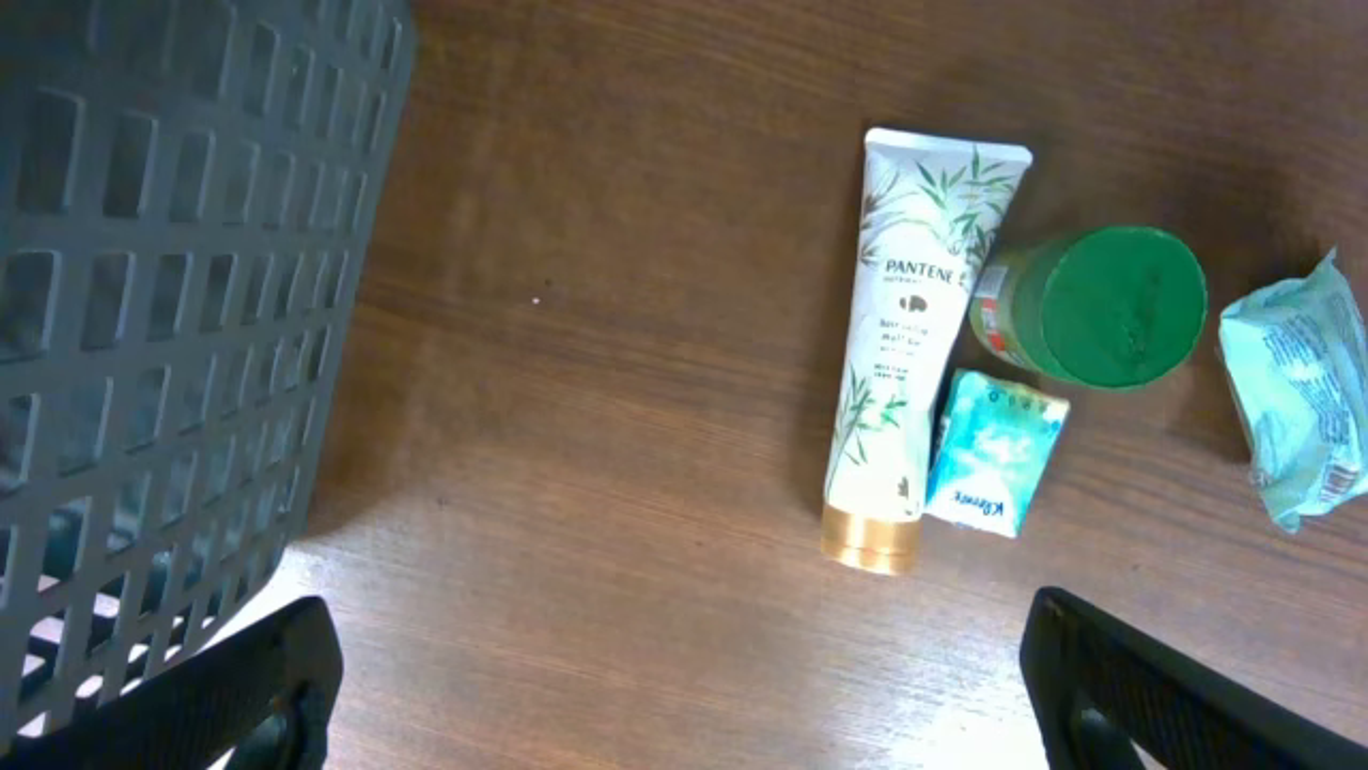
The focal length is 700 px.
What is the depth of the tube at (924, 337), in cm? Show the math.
Actual size ≈ 21.0 cm
Opposite edges: (895, 572), (950, 139)
Apparent size = √((950 - 895)² + (572 - 139)²) = 436 px
Depth = focal length · actual size / apparent size = 700 · 21.0 / 436 = 33.7 cm
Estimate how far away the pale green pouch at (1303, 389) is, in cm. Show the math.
Actual size ≈ 11.1 cm
Opposite edges: (1279, 283), (1332, 508)
Apparent size = √((1332 - 1279)² + (508 - 283)²) = 231 px
Depth = focal length · actual size / apparent size = 700 · 11.1 / 231 = 33.6 cm
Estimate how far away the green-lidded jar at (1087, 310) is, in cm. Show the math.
Actual size ≈ 5.9 cm
Opposite edges: (1087, 234), (1087, 383)
Apparent size = 383 - 234 = 149 px
Depth = focal length · actual size / apparent size = 700 · 5.9 / 149 = 27.7 cm
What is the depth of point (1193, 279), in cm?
27.1
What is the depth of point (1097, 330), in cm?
27.6
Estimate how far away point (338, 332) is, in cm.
35.8
